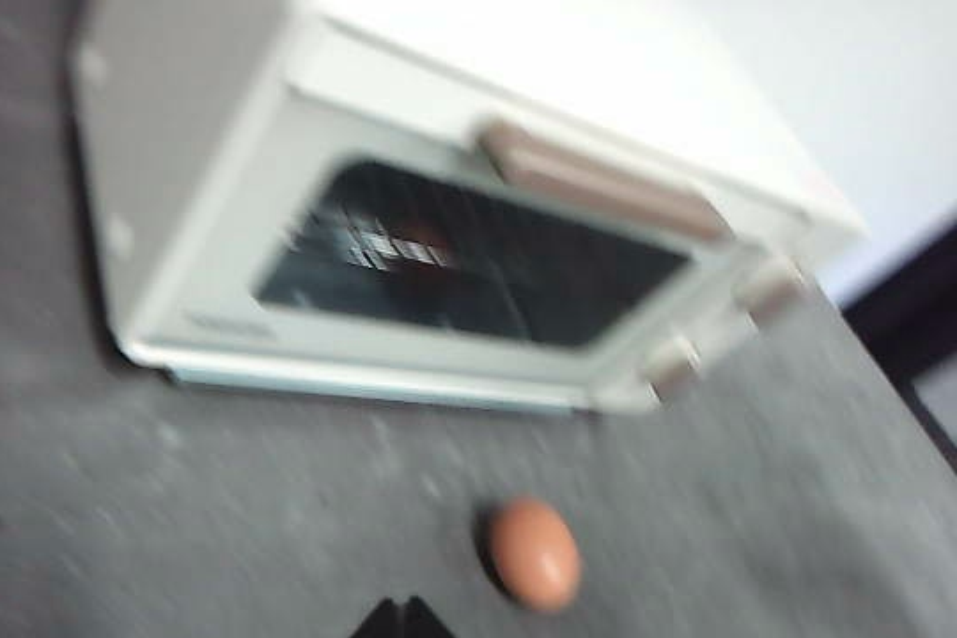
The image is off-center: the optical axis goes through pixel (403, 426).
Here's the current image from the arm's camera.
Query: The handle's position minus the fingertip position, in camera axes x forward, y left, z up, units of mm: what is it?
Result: (159, -46, 120)
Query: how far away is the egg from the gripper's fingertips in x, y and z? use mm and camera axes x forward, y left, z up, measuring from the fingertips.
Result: (296, -67, -35)
